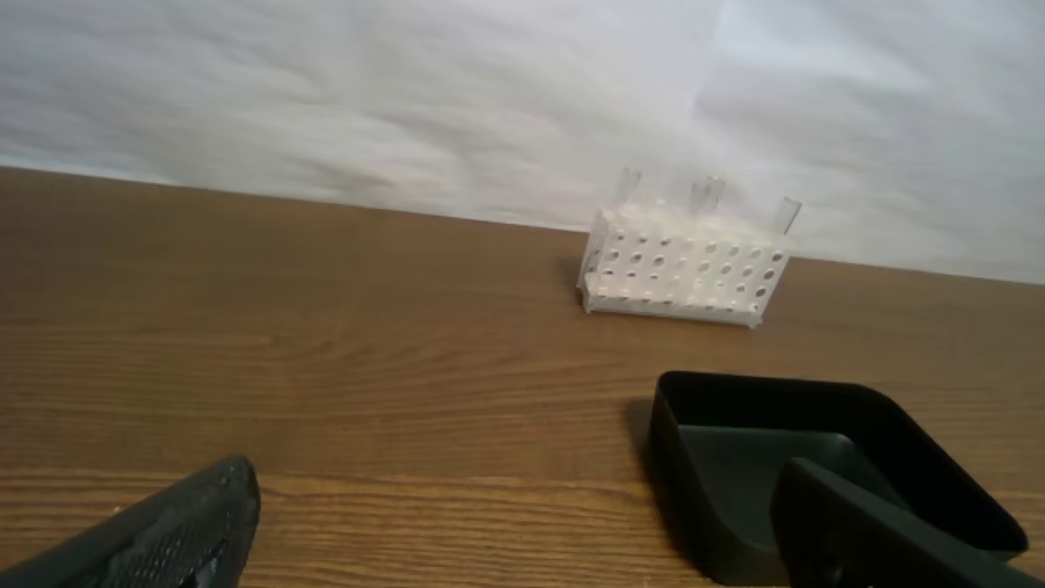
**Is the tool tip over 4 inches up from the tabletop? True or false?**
true

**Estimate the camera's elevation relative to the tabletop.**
approximately 10.0 inches

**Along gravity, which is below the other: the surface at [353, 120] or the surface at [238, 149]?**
the surface at [238, 149]

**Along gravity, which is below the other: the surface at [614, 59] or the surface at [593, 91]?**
the surface at [593, 91]

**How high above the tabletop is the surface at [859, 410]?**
approximately 1.1 inches

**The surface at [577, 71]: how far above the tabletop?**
approximately 7.2 inches

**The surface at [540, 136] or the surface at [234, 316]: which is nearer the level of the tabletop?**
the surface at [234, 316]

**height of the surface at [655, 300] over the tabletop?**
approximately 0.8 inches

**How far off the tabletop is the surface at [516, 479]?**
approximately 0.0 inches

